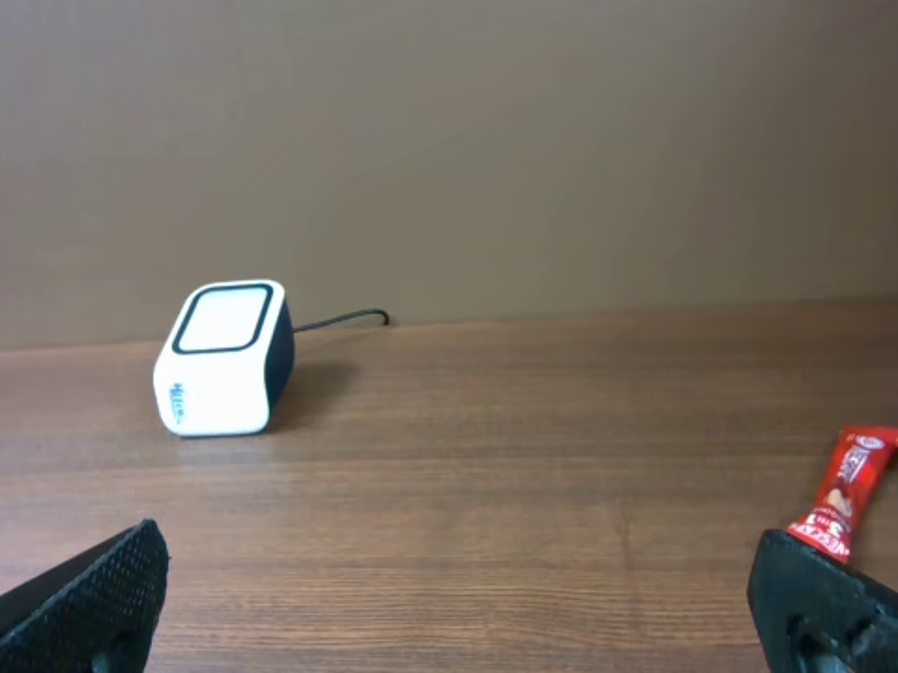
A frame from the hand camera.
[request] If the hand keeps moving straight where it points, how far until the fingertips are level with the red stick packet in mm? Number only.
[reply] 237
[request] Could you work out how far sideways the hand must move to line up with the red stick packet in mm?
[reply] 248 right
